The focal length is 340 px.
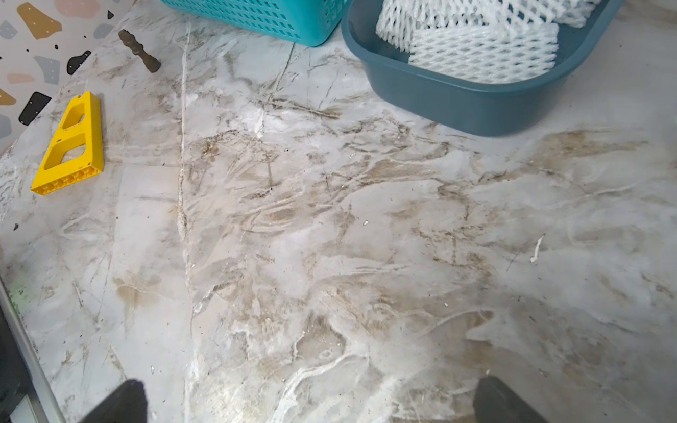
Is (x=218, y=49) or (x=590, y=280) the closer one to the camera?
(x=590, y=280)

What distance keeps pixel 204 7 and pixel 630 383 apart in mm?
472

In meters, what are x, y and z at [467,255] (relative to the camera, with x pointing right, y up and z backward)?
(0.084, -0.027, -0.235)

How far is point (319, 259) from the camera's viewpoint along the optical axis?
0.26 meters

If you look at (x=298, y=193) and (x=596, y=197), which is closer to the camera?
(x=596, y=197)

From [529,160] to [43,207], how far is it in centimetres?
50.2

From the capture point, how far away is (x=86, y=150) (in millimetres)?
373

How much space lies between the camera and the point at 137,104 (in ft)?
1.32

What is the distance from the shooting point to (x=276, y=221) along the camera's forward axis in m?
0.29

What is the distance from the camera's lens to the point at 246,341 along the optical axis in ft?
0.83

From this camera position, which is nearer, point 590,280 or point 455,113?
point 590,280

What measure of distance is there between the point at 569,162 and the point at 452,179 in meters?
0.07

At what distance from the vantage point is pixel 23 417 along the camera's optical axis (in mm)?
284

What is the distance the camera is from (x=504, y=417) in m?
0.09

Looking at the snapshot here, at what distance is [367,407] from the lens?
21.8cm

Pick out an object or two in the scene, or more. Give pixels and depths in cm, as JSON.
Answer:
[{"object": "small brown peg", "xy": [138, 51], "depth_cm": 39.4}]

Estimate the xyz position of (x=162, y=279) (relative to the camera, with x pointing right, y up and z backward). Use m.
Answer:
(-0.158, -0.056, -0.296)

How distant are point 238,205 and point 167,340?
118 millimetres
